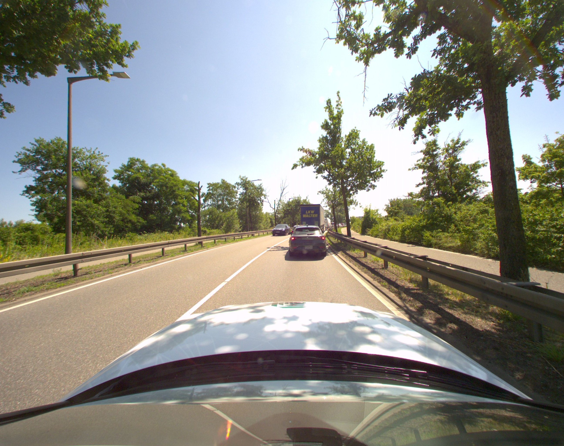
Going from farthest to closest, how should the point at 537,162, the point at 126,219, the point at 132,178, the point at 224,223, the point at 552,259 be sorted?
the point at 224,223 > the point at 132,178 > the point at 126,219 > the point at 537,162 > the point at 552,259

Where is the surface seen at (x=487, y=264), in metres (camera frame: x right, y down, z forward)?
(5.58, 1.18, 5.85)

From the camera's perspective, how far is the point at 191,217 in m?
31.6

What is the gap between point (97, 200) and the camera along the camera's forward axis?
21379mm

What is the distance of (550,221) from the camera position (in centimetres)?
555

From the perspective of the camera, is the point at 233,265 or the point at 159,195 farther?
the point at 159,195

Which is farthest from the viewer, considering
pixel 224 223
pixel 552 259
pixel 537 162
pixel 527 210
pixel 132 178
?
pixel 224 223

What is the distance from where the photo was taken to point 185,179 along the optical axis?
32772mm

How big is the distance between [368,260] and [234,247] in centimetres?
909

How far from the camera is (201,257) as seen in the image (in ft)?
32.6

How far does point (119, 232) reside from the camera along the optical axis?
1019 inches

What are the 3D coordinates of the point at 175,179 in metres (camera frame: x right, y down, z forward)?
(-15.70, -5.93, 30.14)

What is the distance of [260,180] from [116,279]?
1173 inches

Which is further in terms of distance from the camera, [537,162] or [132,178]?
[132,178]

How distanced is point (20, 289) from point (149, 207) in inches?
1031

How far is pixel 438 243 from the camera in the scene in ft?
31.2

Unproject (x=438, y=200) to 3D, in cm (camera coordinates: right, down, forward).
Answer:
(791, -108, 1091)

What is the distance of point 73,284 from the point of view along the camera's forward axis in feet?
17.7

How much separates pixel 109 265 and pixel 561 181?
16541 millimetres

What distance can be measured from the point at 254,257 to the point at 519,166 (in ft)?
37.2

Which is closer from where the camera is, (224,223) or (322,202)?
(322,202)

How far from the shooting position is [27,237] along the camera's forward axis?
1331 centimetres

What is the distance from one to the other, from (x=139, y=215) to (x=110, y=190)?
13.4 ft
